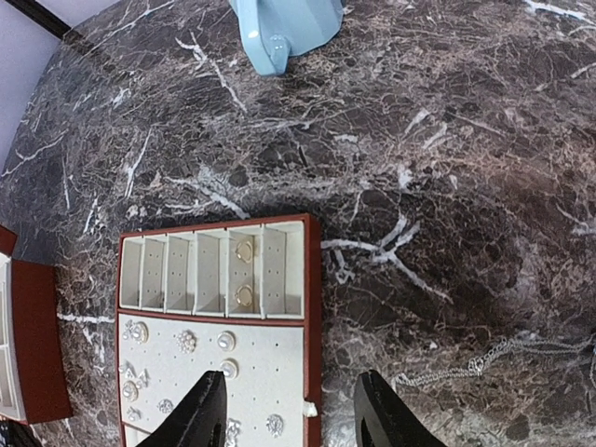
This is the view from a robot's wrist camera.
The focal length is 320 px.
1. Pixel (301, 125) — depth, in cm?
about 21.8 centimetres
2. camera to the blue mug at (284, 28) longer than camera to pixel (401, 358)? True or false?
true
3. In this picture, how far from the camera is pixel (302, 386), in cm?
about 15.4 centimetres
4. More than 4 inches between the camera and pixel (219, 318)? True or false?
true
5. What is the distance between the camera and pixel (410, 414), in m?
about 0.065 metres
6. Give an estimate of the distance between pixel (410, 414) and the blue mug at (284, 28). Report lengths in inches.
about 9.2 inches
